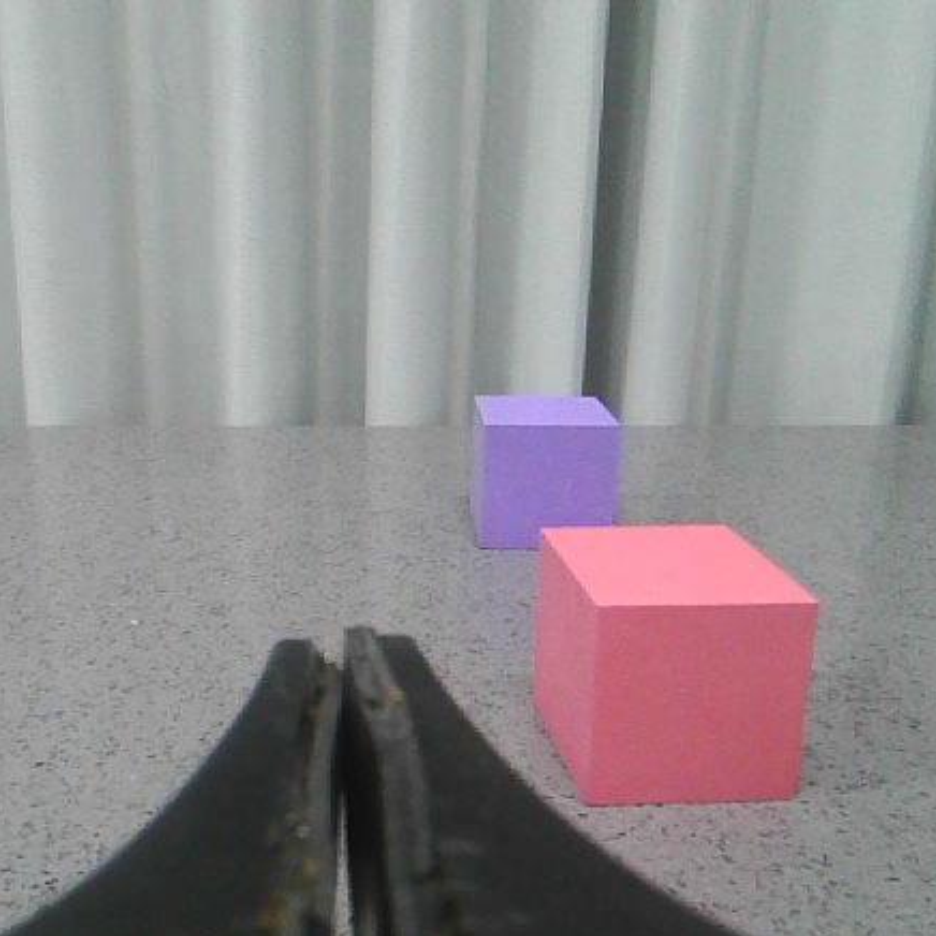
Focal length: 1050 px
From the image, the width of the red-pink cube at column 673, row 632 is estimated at 8.3 centimetres.
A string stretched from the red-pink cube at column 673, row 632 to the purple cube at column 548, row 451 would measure 19.8 centimetres.
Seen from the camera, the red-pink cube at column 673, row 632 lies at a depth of 28.4 centimetres.
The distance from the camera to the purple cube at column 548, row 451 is 47.5 centimetres.
